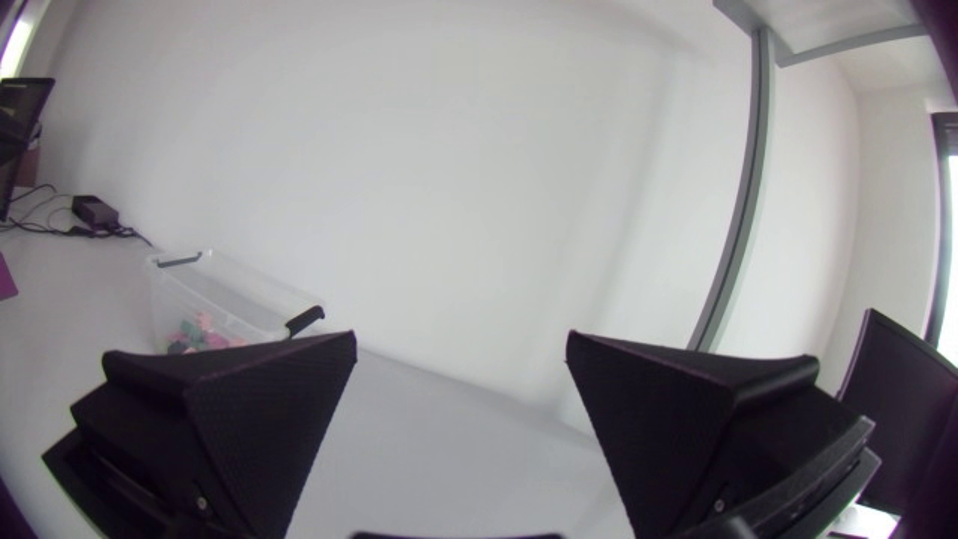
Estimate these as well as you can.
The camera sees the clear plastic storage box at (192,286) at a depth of 18.6 inches.
